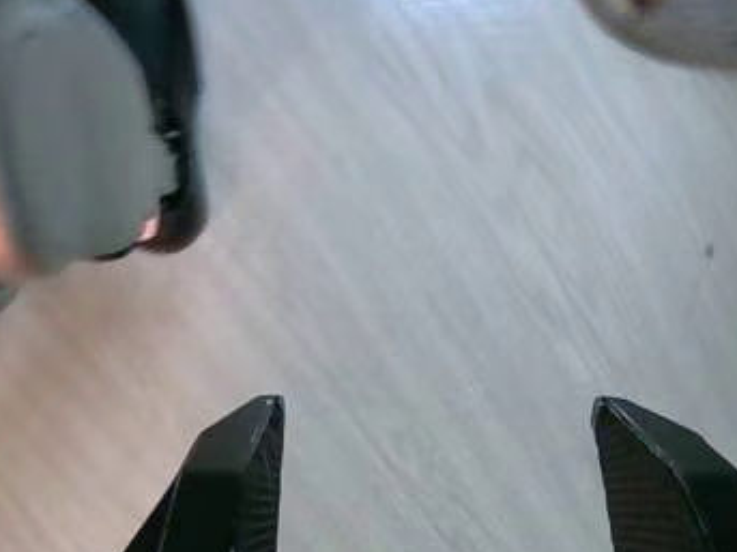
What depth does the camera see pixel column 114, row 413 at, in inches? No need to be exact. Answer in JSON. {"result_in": 25}
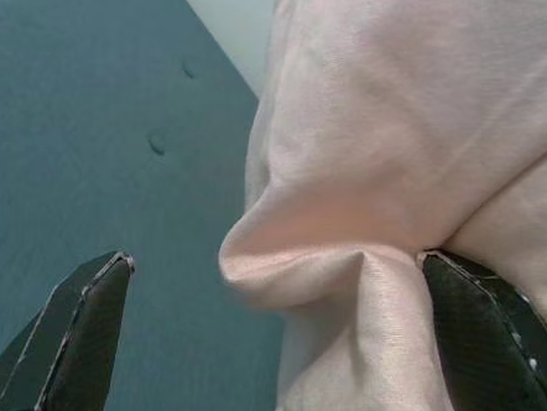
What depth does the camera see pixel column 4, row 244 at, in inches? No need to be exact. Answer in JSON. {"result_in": 10}
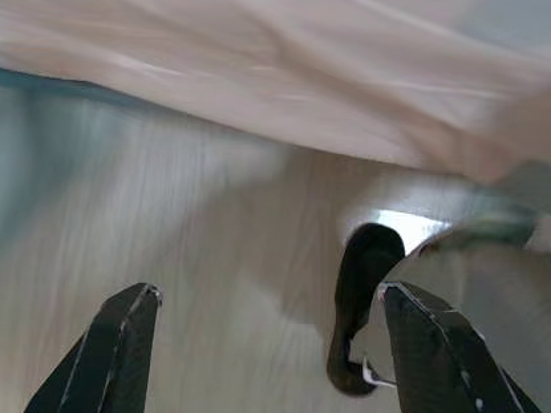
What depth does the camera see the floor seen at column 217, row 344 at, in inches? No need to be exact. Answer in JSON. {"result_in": 24}
